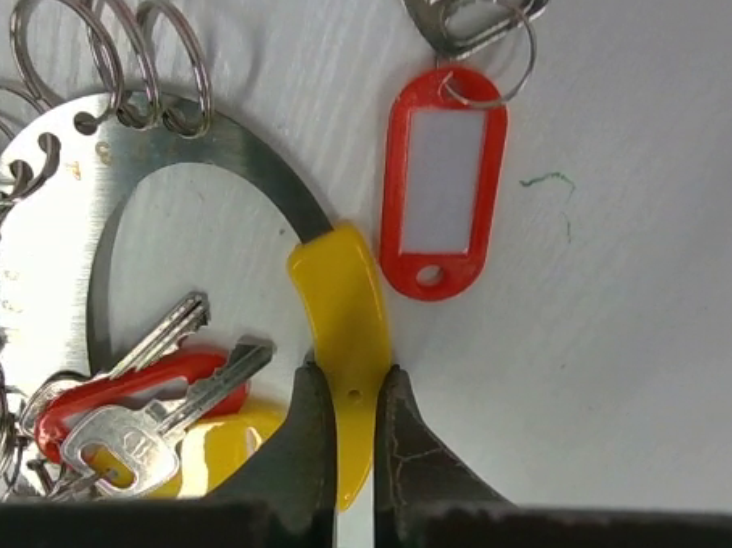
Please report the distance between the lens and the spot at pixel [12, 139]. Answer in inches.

It's about 4.7 inches away.

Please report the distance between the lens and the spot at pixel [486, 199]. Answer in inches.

It's about 5.0 inches away.

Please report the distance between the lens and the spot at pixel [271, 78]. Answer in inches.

It's about 4.6 inches away.

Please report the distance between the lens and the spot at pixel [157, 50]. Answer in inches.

It's about 4.4 inches away.

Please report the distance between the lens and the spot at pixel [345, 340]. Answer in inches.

It's about 5.4 inches away.

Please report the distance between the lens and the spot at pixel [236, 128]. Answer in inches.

It's about 4.7 inches away.

